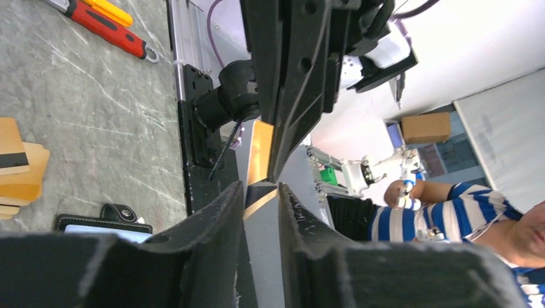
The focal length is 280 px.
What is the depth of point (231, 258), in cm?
11.1
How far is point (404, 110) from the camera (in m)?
2.263
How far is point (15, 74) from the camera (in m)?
0.283
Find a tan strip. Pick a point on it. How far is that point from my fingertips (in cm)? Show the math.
Where the fingertips would meet: pixel (260, 188), depth ≈ 14.9 cm
Tan strip: pixel (263, 129), depth ≈ 18.4 cm
Ahead = object depth - fingertip depth = 18.4 - 14.9 = 3.5 cm
Right of the fingertips ≈ 0.1 cm
Down from the fingertips ≈ -3.5 cm
Straight-line distance = √(ahead² + right² + down²) = √(3.5² + 0.1² + (-3.5)²) = 5.0 cm
